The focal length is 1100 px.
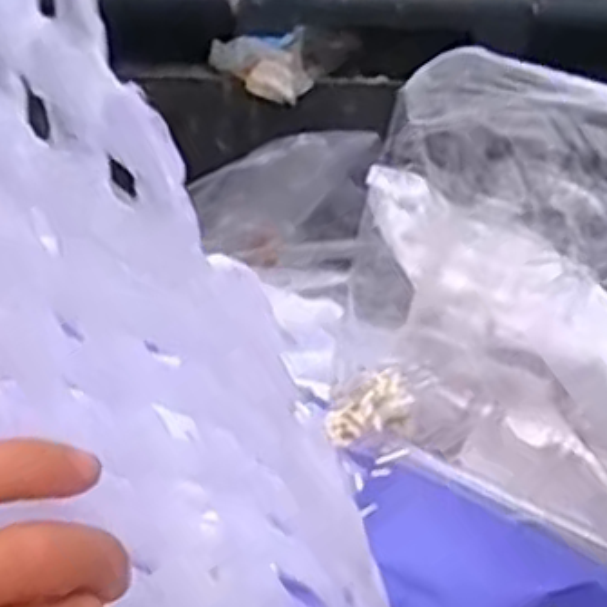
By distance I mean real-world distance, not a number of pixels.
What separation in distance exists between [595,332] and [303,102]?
0.35m

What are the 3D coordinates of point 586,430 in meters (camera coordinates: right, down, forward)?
(0.089, 0.040, 0.355)

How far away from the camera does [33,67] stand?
8.67 inches

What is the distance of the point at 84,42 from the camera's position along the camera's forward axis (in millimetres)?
214

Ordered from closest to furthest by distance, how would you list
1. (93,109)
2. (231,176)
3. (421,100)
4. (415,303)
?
(93,109) → (421,100) → (415,303) → (231,176)

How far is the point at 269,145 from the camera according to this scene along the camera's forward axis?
69.0 centimetres

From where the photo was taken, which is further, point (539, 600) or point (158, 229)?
point (539, 600)

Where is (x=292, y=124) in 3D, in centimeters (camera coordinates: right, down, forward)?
(-0.7, -11.2, 69.3)

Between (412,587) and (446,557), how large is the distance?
0.01 meters

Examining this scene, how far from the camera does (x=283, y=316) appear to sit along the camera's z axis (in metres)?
0.38

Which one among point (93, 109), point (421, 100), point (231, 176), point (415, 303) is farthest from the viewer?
point (231, 176)

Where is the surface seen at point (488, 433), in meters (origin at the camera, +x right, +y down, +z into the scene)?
(0.060, 0.043, 0.366)

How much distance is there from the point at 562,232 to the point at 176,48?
42.0cm

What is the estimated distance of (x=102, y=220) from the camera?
8.85 inches

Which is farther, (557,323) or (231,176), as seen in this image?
(231,176)

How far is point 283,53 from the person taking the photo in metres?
0.69

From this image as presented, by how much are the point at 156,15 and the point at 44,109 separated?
0.50m

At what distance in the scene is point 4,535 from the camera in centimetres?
22.6

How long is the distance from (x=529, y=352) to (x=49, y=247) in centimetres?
18.6

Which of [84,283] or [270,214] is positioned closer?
[84,283]

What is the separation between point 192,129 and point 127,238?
1.669ft

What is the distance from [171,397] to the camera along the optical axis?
0.840 ft

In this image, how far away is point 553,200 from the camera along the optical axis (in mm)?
357
